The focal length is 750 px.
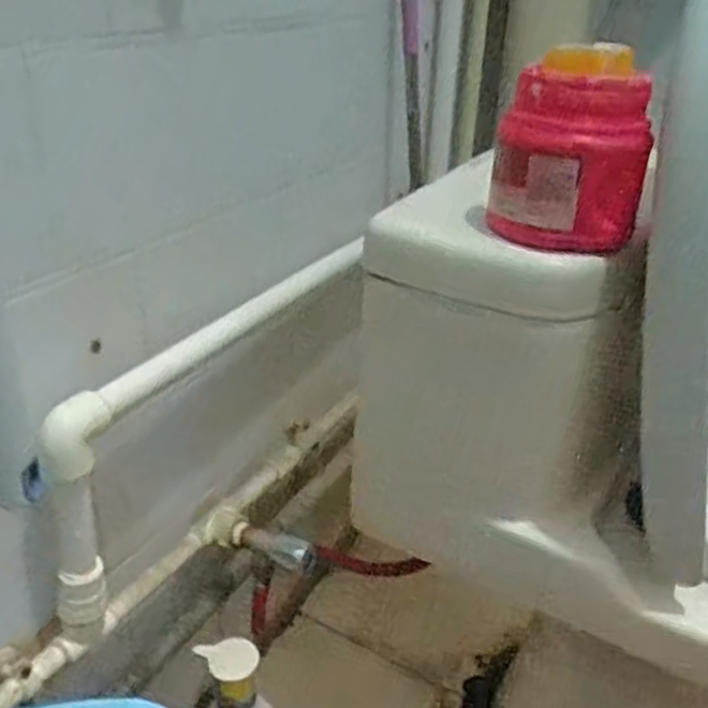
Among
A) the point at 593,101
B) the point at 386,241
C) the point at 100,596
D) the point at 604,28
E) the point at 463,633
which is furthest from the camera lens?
the point at 463,633

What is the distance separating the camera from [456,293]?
527 millimetres

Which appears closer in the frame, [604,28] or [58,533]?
[604,28]

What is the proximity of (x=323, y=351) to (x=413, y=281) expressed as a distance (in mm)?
355

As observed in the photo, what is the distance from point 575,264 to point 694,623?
27.4cm

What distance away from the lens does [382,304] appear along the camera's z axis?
0.567 m

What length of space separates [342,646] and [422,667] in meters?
0.109

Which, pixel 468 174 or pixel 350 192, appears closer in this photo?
pixel 468 174

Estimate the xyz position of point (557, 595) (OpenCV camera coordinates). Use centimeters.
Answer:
(15.7, 18.7, 58.2)

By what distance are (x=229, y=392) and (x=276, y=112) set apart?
38.1 cm

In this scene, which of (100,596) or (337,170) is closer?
(100,596)

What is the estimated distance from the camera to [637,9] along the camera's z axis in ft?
1.395

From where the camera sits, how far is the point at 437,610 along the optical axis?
102.3 cm

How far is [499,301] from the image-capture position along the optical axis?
0.516 metres

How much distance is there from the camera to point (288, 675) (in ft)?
3.218

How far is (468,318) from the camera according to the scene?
53.7cm

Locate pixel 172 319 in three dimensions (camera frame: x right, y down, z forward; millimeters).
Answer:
(-254, -49, 1050)

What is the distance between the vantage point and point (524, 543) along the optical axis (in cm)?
58.1

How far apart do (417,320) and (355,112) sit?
0.428 meters

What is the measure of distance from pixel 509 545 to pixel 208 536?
304 millimetres

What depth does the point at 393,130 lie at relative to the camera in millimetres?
907

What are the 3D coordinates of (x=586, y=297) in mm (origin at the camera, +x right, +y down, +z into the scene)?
(155, -38, 501)

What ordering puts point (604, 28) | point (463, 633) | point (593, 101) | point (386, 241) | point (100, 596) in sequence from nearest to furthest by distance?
point (604, 28) < point (593, 101) < point (386, 241) < point (100, 596) < point (463, 633)
